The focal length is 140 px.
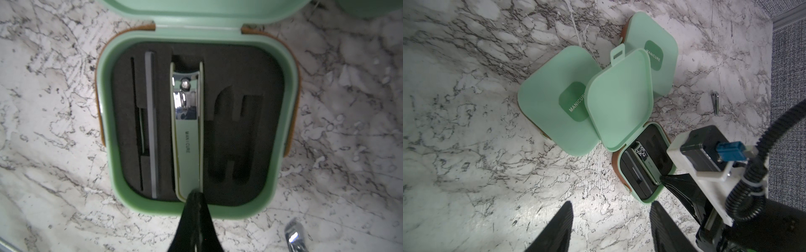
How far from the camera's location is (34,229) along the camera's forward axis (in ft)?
0.428

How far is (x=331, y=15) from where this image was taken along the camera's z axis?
0.273 feet

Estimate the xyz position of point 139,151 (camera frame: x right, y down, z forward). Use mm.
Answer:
(-37, 18, 93)

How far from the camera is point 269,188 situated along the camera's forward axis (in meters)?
0.095

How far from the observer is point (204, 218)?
70mm

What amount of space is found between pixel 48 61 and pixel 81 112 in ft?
0.119

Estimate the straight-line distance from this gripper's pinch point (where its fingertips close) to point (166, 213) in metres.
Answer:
0.023

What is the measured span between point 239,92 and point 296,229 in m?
0.128

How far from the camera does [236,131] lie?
9.3cm

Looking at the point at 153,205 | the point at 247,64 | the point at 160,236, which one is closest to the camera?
the point at 247,64

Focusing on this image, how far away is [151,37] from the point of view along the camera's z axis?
0.072 m

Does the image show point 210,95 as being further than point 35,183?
No

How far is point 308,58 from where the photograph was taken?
8.9 centimetres

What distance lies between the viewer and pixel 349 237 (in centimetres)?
12.4

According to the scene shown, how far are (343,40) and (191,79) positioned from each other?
97mm

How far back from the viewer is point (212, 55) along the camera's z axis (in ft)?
0.252

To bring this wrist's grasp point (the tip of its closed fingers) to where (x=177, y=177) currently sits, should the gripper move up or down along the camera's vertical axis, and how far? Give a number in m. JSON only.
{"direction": "up", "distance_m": 0.017}

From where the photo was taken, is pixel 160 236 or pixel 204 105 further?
pixel 160 236

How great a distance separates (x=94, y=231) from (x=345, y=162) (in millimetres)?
218

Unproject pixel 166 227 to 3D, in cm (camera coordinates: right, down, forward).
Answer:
(-2.7, 8.7, 12.6)

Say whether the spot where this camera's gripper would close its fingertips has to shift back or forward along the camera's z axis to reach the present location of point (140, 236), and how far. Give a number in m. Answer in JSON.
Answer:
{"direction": "forward", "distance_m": 0.034}

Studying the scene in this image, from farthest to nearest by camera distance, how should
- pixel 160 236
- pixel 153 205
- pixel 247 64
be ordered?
1. pixel 160 236
2. pixel 153 205
3. pixel 247 64

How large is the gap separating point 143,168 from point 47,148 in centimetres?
8.3

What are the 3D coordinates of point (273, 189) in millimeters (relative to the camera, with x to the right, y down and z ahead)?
(51, 41, 94)

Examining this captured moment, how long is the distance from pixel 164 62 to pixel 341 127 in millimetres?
127

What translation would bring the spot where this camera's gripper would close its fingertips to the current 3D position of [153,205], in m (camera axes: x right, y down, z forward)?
(-0.031, 0.003, 0.004)
